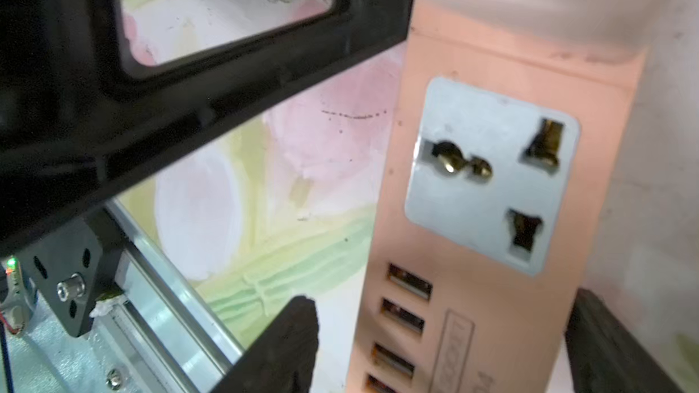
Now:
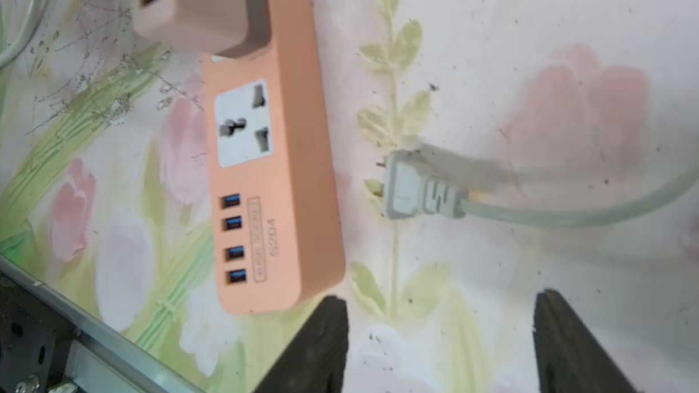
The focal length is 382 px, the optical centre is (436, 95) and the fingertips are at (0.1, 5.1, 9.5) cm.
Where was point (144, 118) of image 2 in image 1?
[241, 1]
